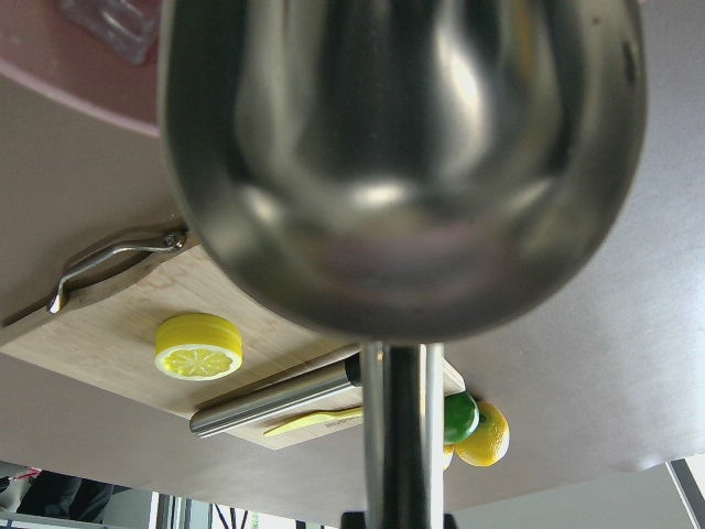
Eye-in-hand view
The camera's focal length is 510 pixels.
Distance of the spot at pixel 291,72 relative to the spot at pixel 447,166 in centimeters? 3.8
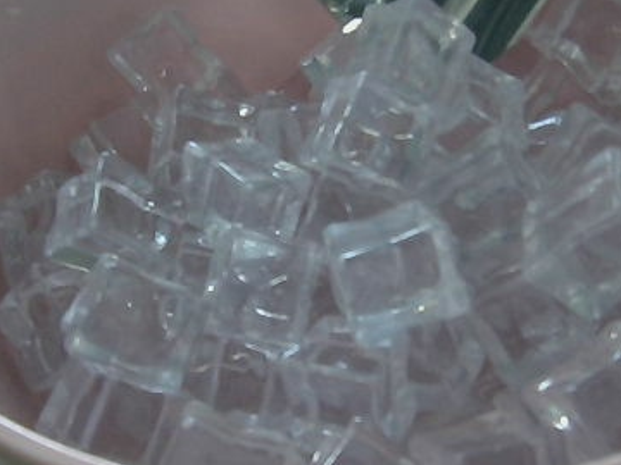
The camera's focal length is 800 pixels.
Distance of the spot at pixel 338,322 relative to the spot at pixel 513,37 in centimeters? 9.0
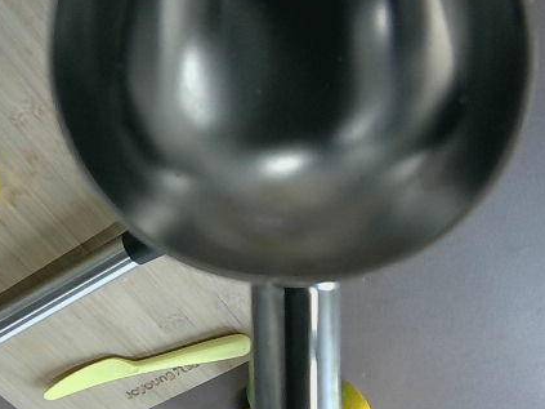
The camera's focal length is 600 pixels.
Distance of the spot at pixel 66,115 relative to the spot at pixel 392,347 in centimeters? 44.3
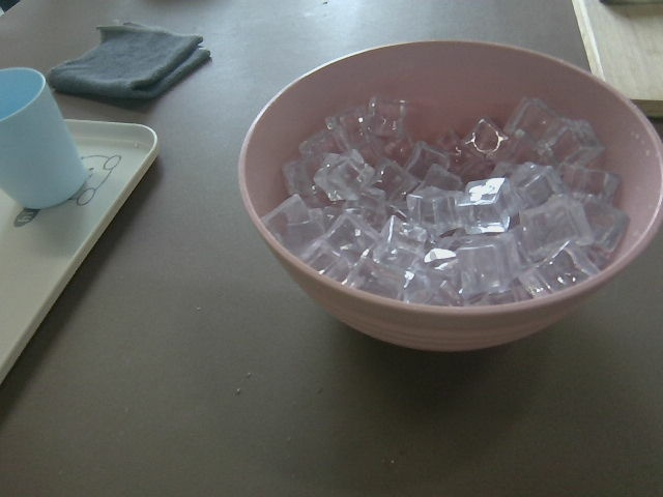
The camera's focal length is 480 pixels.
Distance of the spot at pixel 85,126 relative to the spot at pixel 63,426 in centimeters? 27.9
